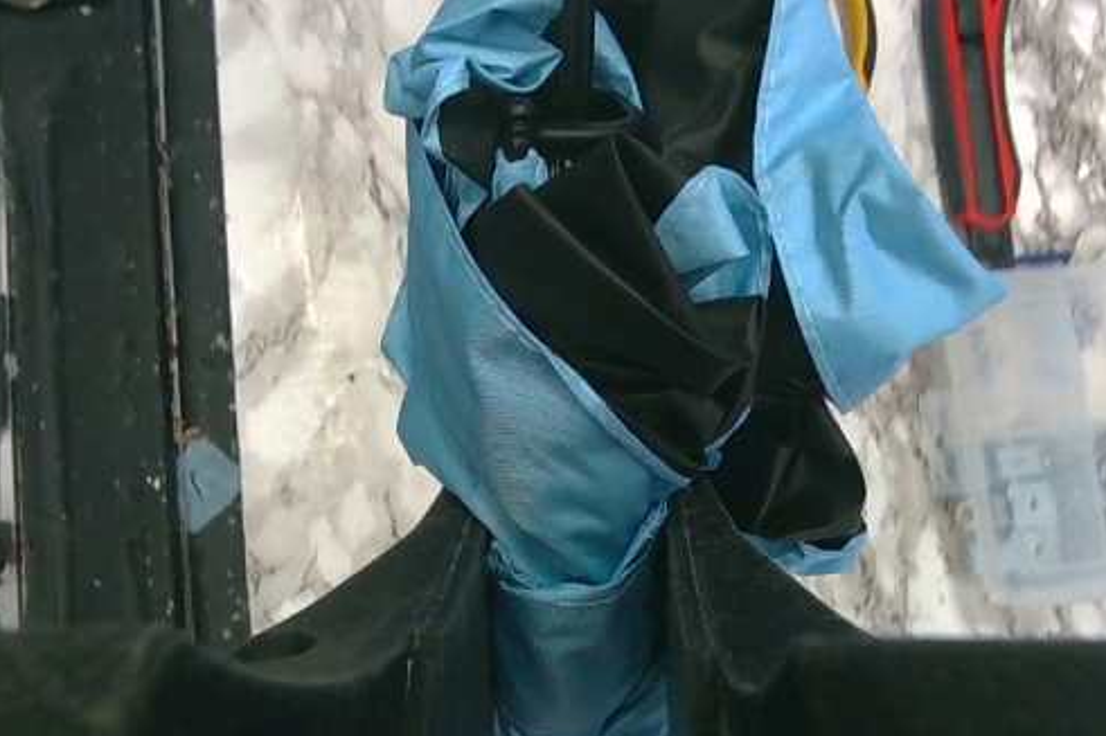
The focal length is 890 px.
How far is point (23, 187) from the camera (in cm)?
38.9
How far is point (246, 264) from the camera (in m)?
0.389
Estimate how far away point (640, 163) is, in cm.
10.1
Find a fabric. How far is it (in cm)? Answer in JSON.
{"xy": [631, 325], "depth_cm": 9.7}
